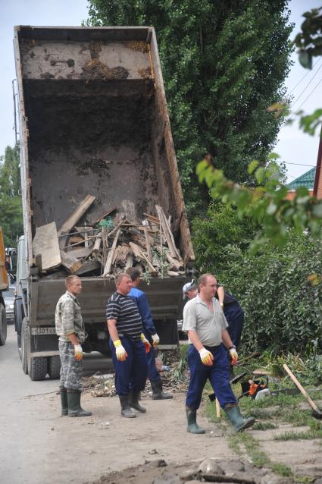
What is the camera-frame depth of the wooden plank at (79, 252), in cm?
1175.8
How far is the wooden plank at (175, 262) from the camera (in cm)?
1144.5
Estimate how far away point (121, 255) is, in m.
11.492
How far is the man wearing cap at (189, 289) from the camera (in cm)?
1041.4
